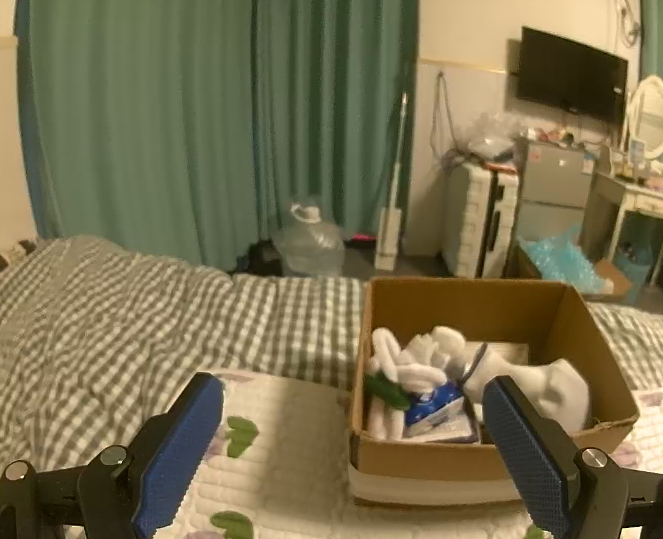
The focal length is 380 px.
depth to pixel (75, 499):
2.3 in
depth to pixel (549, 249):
56.6 in
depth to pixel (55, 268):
22.8 in
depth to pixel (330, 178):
87.8 in
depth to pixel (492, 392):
4.1 in
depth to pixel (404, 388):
10.5 in
